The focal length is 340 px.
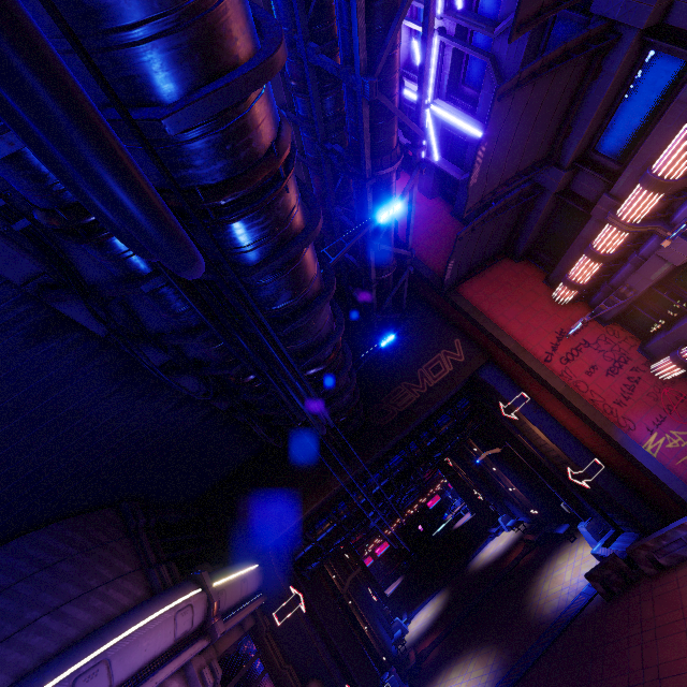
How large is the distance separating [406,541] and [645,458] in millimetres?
53708

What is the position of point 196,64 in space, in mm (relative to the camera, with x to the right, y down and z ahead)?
(-1121, -2130, 2627)

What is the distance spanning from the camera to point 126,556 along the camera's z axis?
9734 millimetres

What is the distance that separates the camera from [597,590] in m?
12.8

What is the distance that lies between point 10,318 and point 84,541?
7.34 meters

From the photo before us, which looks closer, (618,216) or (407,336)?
(618,216)

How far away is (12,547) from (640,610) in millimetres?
18420

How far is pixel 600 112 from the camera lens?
1066cm

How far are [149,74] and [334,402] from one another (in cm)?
867

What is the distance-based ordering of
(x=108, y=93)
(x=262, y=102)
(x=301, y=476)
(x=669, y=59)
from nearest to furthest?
1. (x=108, y=93)
2. (x=262, y=102)
3. (x=669, y=59)
4. (x=301, y=476)

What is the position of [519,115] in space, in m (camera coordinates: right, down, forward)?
(4.97, -6.46, 9.73)

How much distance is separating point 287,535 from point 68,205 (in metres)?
16.8

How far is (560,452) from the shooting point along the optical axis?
15.1 m

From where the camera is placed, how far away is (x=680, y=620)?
9.83 m

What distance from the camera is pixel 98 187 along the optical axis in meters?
1.24

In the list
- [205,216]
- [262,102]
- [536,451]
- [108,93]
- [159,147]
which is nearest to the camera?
[108,93]

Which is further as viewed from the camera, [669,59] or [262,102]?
[669,59]

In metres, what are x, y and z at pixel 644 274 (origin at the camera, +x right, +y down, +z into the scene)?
(10.83, -2.49, 12.36)

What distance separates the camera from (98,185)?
4.05ft

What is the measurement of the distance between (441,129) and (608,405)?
13868 mm

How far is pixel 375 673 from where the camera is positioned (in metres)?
18.1

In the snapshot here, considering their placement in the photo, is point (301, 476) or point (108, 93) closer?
point (108, 93)

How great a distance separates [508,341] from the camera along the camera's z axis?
14977 mm
